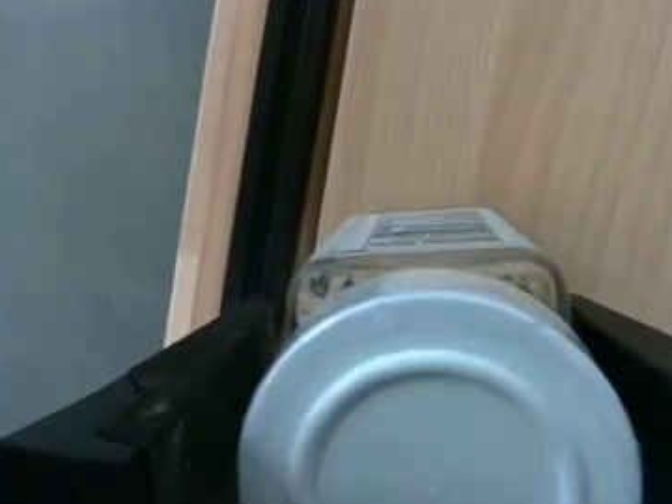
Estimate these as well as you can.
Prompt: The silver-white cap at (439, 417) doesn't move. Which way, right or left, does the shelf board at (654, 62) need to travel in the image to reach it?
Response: left

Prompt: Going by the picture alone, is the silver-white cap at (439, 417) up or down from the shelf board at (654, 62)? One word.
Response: down

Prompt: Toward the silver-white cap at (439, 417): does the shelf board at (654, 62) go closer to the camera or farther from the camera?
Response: closer

